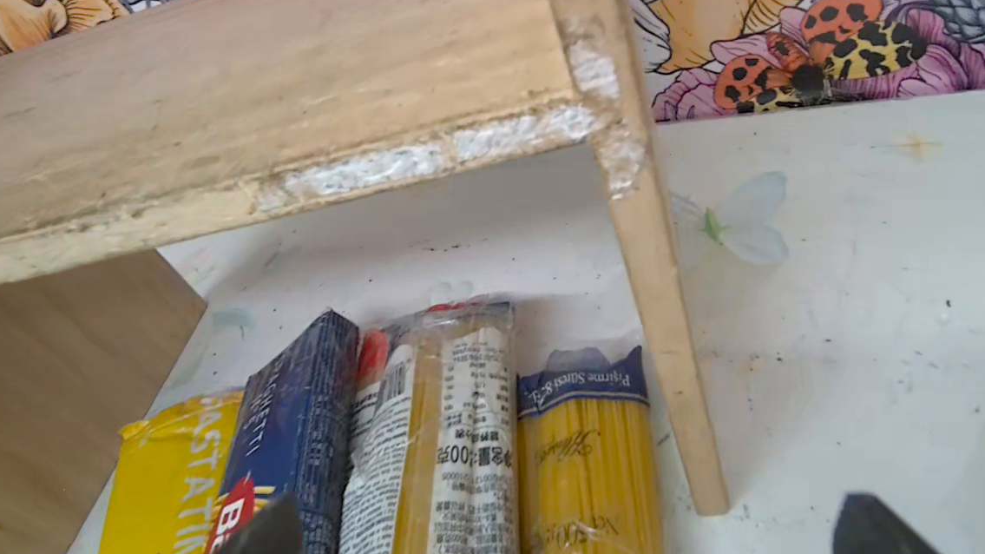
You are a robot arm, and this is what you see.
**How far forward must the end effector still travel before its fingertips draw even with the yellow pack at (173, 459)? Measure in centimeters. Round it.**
18 centimeters

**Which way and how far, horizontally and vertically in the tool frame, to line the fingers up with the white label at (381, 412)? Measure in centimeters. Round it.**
9 centimeters left; 13 centimeters down

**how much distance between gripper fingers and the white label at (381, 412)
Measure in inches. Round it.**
9 inches

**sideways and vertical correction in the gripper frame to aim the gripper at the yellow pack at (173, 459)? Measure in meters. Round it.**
0.23 meters left; 0.19 meters down

